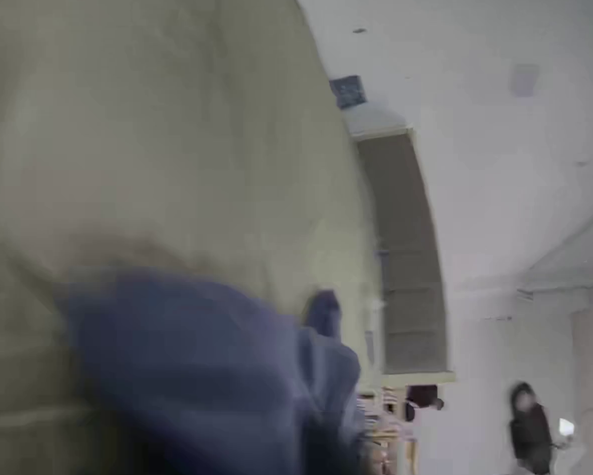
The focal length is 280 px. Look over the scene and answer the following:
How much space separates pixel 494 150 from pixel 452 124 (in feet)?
1.36

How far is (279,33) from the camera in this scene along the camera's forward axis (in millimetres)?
412

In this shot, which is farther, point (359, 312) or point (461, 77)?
point (461, 77)

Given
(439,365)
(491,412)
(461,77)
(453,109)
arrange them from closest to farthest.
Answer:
(439,365) → (461,77) → (453,109) → (491,412)

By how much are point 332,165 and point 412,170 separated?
2.792ft

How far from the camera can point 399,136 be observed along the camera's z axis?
4.514ft

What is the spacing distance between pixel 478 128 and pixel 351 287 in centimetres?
138.9

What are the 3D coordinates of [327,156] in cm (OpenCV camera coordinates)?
(6.4, -16.5, 56.7)

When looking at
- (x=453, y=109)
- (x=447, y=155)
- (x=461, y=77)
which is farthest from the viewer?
(x=447, y=155)

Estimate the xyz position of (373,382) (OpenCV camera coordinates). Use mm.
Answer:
(280, 487, 876)

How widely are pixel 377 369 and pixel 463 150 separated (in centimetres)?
139.5

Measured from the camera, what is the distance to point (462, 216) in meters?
2.28

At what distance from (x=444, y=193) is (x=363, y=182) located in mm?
1209

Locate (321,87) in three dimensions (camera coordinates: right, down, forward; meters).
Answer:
(0.079, -0.433, 0.756)

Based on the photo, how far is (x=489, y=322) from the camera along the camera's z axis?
393.6cm

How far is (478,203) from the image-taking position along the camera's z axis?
81.65 inches

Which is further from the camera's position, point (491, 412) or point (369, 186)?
point (491, 412)

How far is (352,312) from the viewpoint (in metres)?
0.64

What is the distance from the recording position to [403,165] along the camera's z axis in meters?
1.29

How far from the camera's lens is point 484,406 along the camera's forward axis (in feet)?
10.63

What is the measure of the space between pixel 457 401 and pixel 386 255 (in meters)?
3.88

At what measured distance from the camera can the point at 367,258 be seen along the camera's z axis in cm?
89.7

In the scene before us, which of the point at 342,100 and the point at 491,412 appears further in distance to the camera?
the point at 491,412
